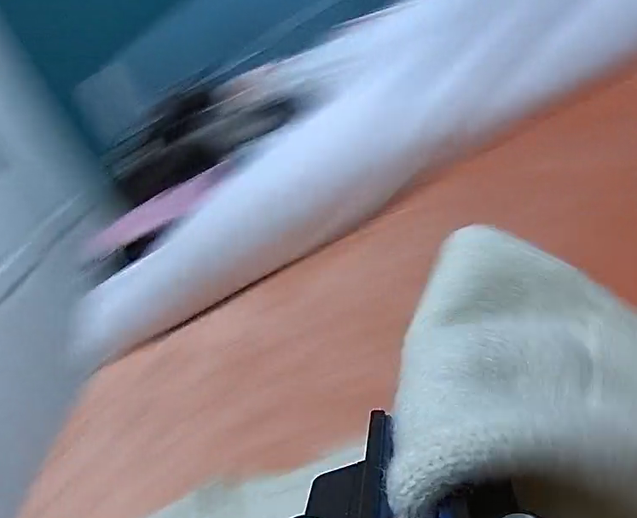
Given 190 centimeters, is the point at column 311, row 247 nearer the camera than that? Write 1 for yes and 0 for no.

1

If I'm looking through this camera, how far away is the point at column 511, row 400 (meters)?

0.106 meters

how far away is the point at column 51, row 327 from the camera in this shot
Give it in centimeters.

167.1 centimeters

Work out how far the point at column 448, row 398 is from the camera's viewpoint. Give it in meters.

0.111 meters

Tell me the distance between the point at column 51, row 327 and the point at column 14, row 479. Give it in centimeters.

56.3 centimeters

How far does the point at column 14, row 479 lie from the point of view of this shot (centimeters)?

126.6 centimeters

